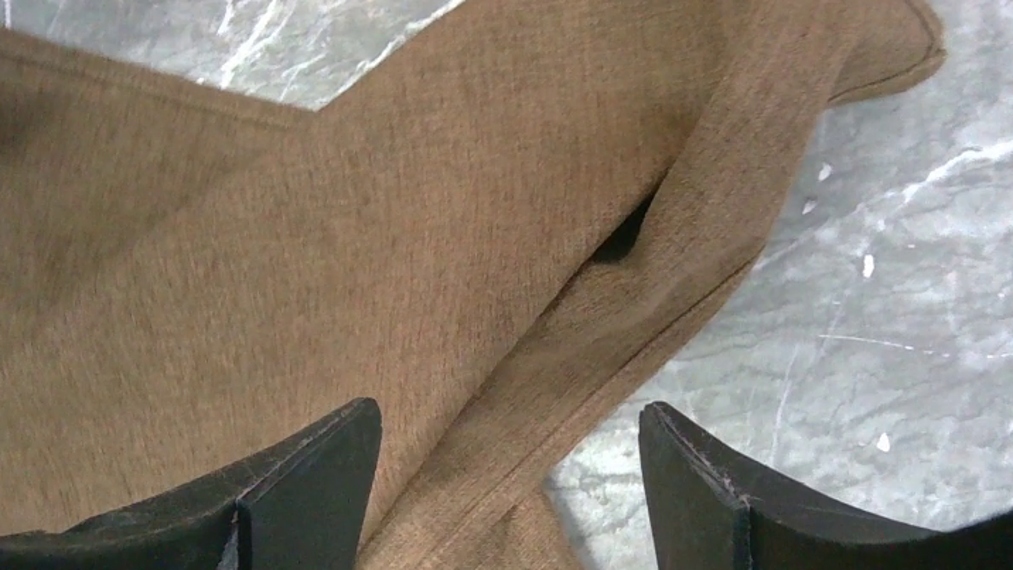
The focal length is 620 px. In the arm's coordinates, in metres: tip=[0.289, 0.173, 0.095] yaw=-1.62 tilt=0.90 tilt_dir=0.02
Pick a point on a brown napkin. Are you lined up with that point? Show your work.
Brown napkin: pixel (224, 260)
Spot straight below the gripper: (538, 394)
Error right in the image ≈ -0.122 m
Error up in the image ≈ 0.051 m
Image right, in the arm's axes = (cos(yaw), sin(yaw)) = (cos(-1.62), sin(-1.62)) = (-0.049, -0.999)
Image up, in the arm's axes = (-sin(yaw), cos(yaw)) = (0.999, -0.049)
Move = error right × image right + error up × image up = -0.122 × (-0.049, -0.999) + 0.051 × (0.999, -0.049) = (0.057, 0.119) m
Target = tip + move = (0.289, 0.173) + (0.057, 0.119) = (0.346, 0.292) m
Length of the move = √(0.057² + 0.119²) = 0.132 m
Lined up (within 0.02 m)? 0.132 ≥ 0.02, so no
